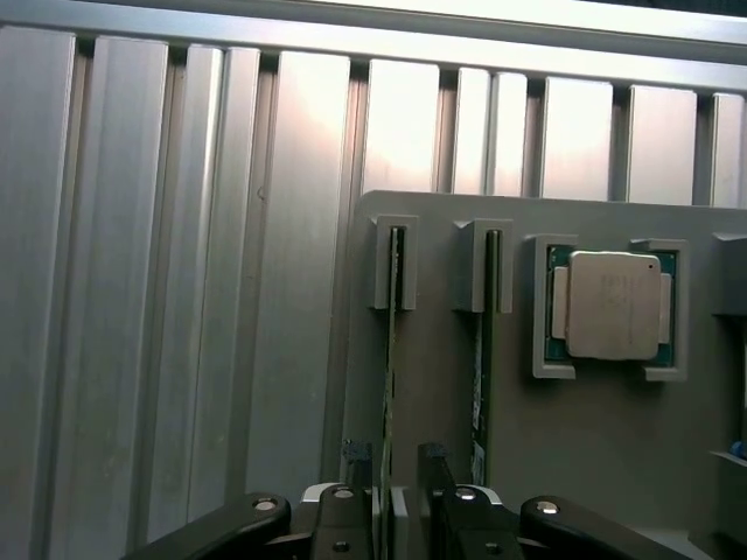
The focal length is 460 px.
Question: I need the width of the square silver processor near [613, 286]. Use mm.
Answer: 38 millimetres

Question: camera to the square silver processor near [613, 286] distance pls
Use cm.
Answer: 18.2 centimetres

